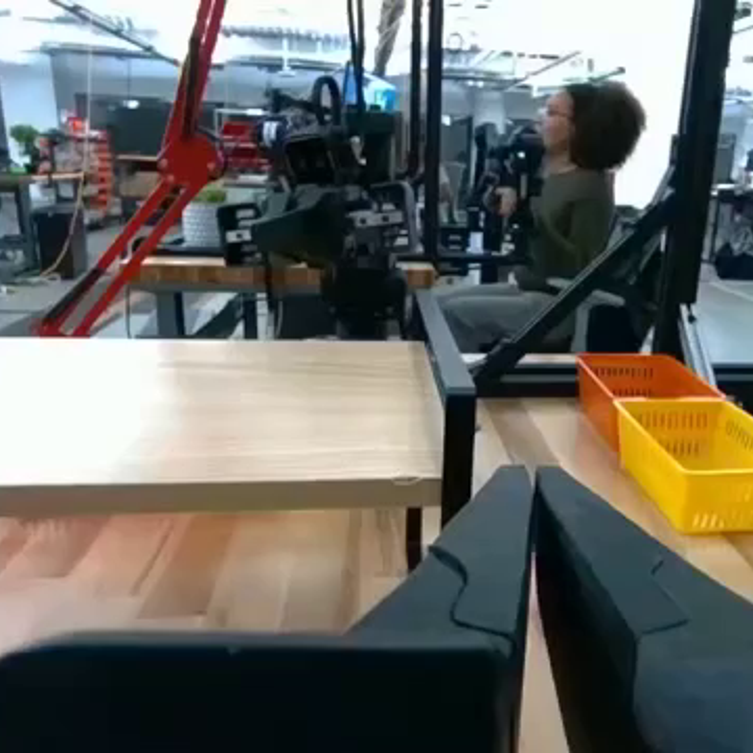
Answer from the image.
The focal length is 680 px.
the yellow basket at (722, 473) offset from the gripper tips along pointing direction (centimeters) = 33.6
the yellow basket lateral side relative to the gripper = right
